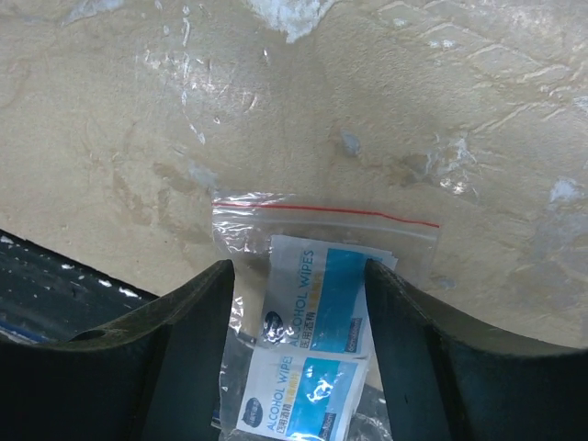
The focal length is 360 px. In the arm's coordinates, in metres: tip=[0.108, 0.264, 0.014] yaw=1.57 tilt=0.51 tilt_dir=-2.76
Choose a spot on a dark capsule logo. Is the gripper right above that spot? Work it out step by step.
Dark capsule logo: at (272, 323)
Going straight down, the gripper lands at: (297, 269)
Offset right in the picture ≈ -0.010 m
Offset up in the picture ≈ -0.024 m
Picture right, in the arm's axes = (cos(yaw), sin(yaw)) = (cos(1.57), sin(1.57)) = (0.001, 1.000)
Picture up, in the arm's axes = (-sin(yaw), cos(yaw)) = (-1.000, 0.001)
Move = offset right × picture right + offset up × picture up = -0.010 × (0.001, 1.000) + (-0.024) × (-1.000, 0.001) = (0.024, -0.010) m
Target = tip + move = (0.108, 0.264) + (0.024, -0.010) = (0.132, 0.254) m
Distance to move = √(0.024² + (-0.010)²) = 0.026 m
Lined up (within 0.02 m)? 0.026 ≥ 0.02, so no
